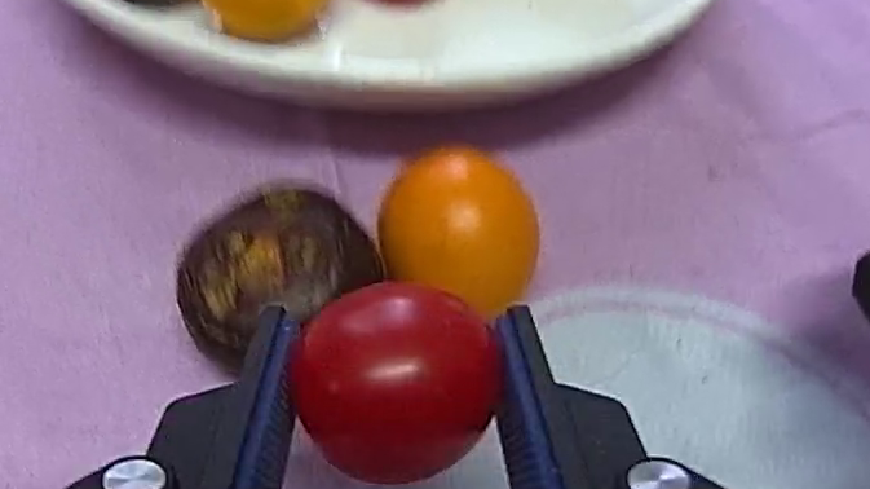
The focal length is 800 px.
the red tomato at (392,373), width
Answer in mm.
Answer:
29 mm
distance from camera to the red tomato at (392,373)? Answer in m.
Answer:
0.103 m
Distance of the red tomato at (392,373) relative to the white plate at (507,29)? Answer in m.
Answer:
0.155 m
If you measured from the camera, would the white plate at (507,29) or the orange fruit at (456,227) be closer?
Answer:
the orange fruit
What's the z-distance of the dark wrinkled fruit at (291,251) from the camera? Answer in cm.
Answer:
16.2 cm
